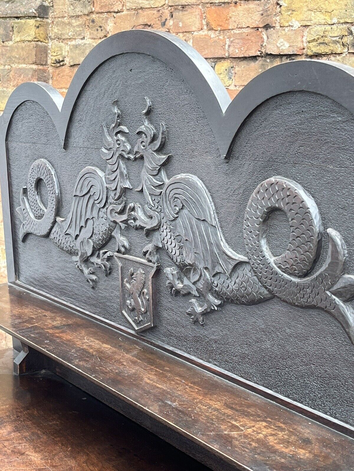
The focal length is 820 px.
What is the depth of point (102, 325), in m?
1.768
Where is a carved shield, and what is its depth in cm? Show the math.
Position in the image: (137, 291)
Edges: (131, 256), (141, 331)
Apparent size = √((141 − 131)² + (331 − 256)²) = 76 px
Real size ≈ 15.2 cm
Distance from the camera = focal length × real size / apparent size = 820 × 15.2 / 76 = 164.0 cm
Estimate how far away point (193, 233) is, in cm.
152.6
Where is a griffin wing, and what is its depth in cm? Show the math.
Position in the image: (197, 225)
Edges: (173, 178), (226, 274)
Apparent size = √((226 − 173)² + (274 − 178)²) = 110 px
Real size ≈ 20.2 cm
Distance from the camera = focal length × real size / apparent size = 820 × 20.2 / 110 = 150.6 cm
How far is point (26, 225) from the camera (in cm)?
200.1
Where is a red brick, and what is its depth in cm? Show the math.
Position in the image: (245, 43)
Edges: (228, 48), (263, 39)
Apparent size = √((263 − 228)² + (48 − 39)²) = 36 px
Real size ≈ 9.8 cm
Distance from the camera = focal length × real size / apparent size = 820 × 9.8 / 36 = 223.2 cm
